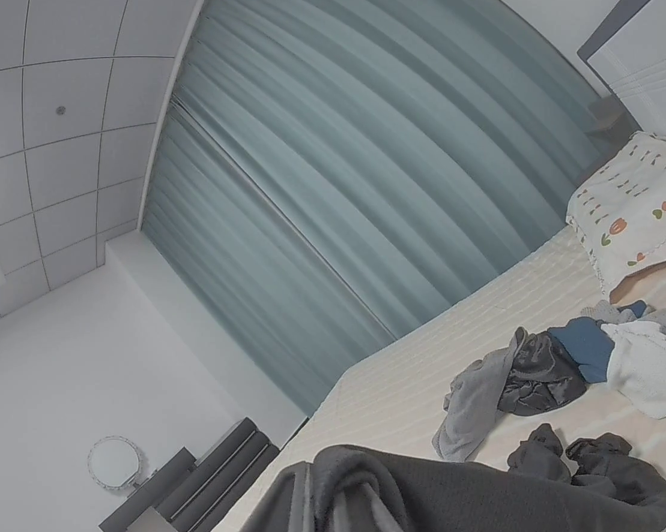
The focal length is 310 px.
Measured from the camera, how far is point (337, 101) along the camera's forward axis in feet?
5.389

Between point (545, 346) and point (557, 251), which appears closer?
point (545, 346)

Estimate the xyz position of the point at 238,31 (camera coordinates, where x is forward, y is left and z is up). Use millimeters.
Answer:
(1726, 577, 1540)

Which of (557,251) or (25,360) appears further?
(25,360)

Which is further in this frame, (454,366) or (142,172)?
(142,172)

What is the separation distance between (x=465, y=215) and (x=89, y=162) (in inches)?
106.49

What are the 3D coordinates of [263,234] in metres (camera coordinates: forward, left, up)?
(2.287, 0.511, 0.237)

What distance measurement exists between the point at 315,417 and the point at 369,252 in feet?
3.308

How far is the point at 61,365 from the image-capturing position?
2.244 metres

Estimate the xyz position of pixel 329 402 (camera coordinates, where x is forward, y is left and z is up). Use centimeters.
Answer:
(160.4, 1.0, -74.7)

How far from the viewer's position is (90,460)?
6.321ft

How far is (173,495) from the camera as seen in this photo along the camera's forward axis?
192.0cm

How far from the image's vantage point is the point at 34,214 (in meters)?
1.840

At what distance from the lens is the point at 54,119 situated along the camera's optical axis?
4.949ft

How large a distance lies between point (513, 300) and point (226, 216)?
211.8 cm

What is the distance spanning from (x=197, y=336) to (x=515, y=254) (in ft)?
9.201

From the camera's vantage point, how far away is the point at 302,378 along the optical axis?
2.765 meters

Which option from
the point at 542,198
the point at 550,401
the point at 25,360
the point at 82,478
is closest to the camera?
the point at 550,401

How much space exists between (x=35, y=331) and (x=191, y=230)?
196.2 cm

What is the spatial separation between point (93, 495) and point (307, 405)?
221.7 centimetres

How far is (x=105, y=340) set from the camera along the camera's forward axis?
263.0cm

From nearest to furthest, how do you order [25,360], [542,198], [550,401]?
[550,401]
[542,198]
[25,360]

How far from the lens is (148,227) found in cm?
314.6
